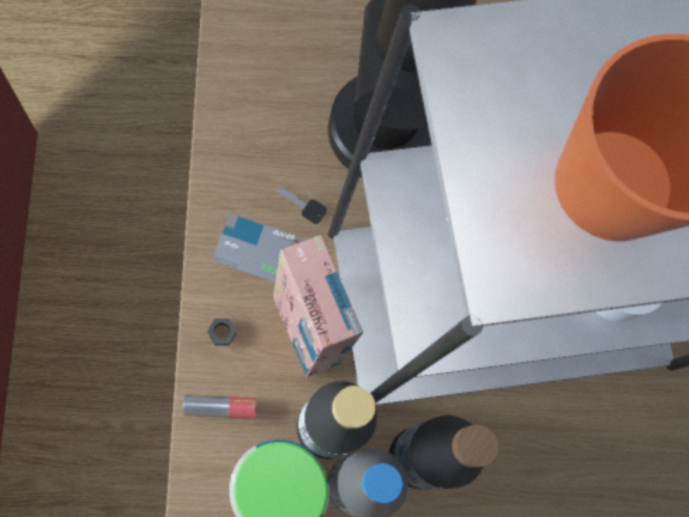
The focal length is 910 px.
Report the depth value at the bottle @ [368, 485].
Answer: about 728 millimetres
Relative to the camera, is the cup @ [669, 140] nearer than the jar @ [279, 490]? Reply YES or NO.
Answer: YES
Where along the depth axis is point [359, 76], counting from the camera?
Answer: about 811 millimetres
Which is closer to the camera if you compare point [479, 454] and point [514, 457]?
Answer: point [479, 454]
